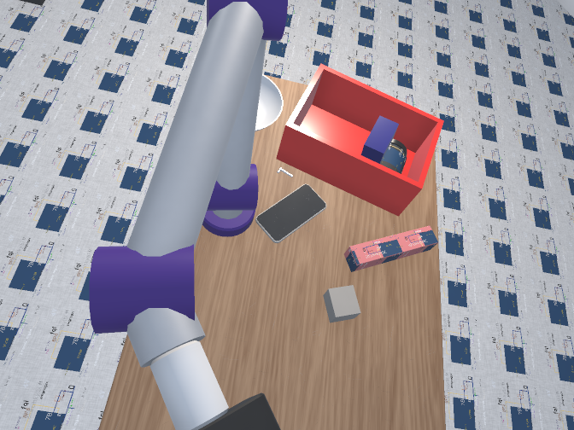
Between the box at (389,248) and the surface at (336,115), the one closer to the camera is the box at (389,248).
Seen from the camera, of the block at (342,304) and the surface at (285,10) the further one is the block at (342,304).
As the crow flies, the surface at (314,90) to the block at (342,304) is 48 cm.
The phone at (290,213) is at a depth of 94 cm.
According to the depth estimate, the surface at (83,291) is 141 cm from the camera.
